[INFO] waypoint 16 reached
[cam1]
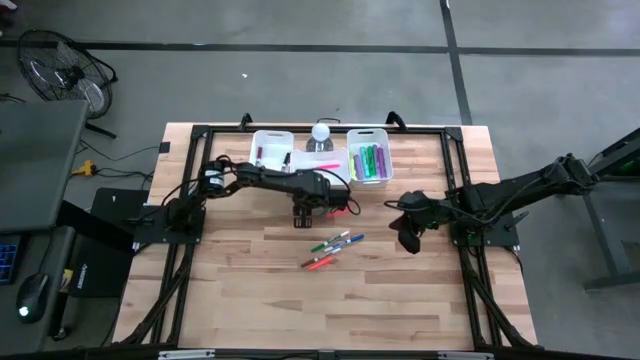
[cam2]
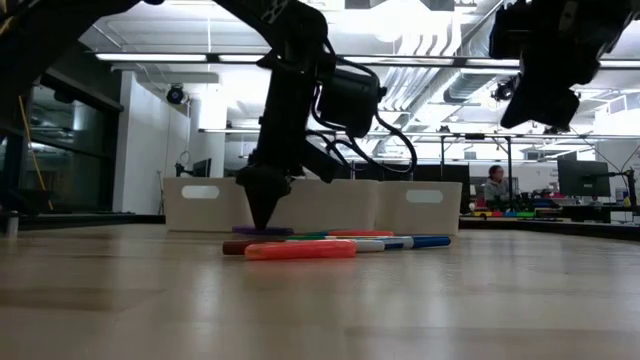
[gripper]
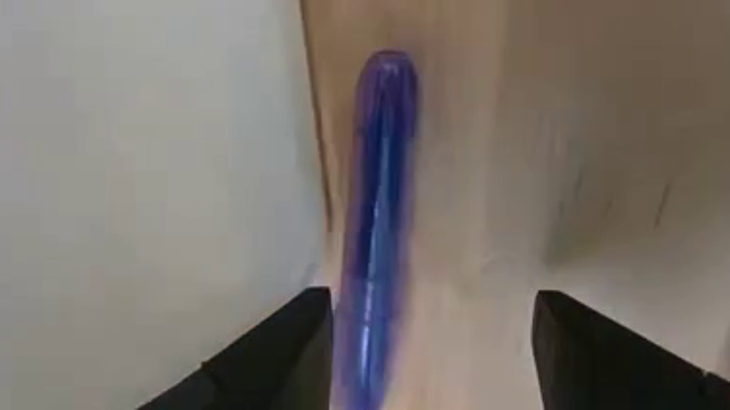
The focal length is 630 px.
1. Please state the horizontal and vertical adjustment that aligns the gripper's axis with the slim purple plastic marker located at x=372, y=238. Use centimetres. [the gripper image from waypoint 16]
1.3 centimeters left, 1.0 centimeters up
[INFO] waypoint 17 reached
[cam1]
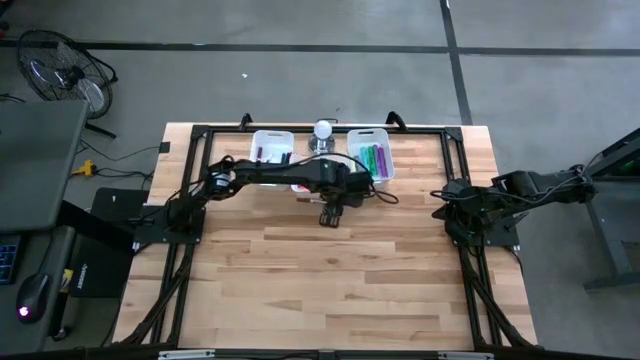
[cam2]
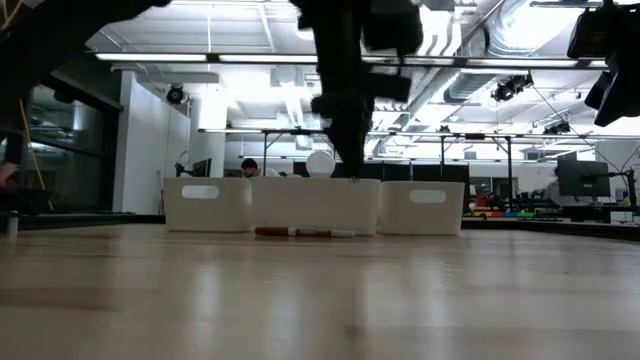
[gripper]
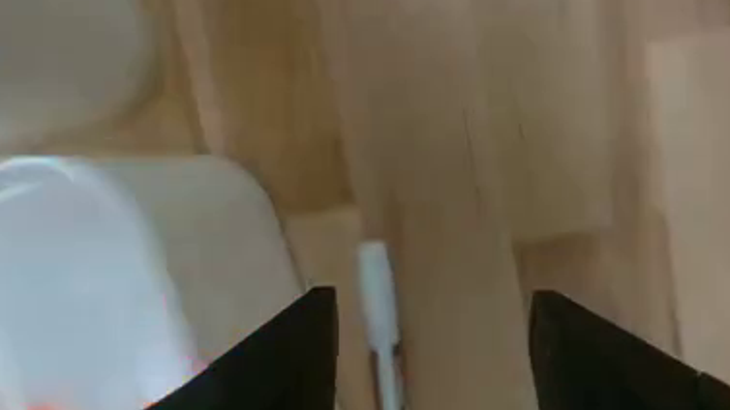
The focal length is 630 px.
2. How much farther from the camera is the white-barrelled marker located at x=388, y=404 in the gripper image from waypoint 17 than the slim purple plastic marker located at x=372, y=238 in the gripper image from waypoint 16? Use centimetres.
8.2 centimeters
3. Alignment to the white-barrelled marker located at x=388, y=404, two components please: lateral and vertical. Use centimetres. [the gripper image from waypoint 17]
1.0 centimeters left, 7.2 centimeters down
